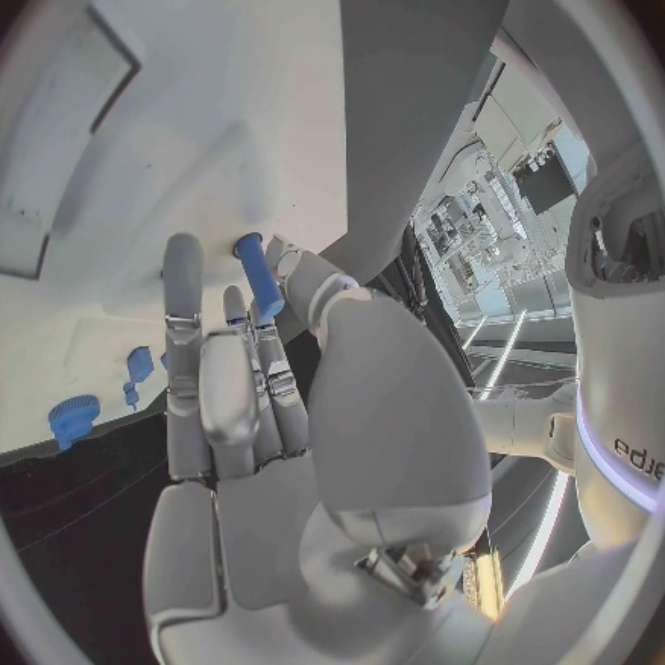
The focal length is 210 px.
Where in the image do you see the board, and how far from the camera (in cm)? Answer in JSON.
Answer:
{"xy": [195, 169], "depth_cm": 6.3}

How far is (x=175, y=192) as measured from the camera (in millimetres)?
63

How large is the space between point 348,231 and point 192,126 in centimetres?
19.8

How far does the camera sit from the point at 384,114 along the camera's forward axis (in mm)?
104

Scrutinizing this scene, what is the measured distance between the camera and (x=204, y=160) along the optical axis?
6.3 cm

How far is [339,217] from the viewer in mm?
190

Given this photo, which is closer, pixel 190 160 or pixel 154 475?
pixel 190 160

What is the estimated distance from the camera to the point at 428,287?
136.8 cm

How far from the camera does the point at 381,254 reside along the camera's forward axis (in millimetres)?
443

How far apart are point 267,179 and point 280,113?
0.033 meters

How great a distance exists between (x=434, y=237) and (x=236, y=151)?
3733 millimetres

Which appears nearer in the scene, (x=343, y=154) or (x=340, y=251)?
(x=343, y=154)

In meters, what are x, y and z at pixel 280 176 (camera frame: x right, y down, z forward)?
(-0.029, -0.071, 0.102)

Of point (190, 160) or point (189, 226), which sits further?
point (189, 226)

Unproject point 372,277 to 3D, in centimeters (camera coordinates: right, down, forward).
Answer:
(12.7, -13.9, 62.7)

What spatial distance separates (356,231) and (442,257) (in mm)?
3569

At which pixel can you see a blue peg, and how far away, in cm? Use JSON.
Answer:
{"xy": [257, 274], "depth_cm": 11.6}

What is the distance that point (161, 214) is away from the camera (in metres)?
0.065

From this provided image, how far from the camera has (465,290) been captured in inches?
128.03
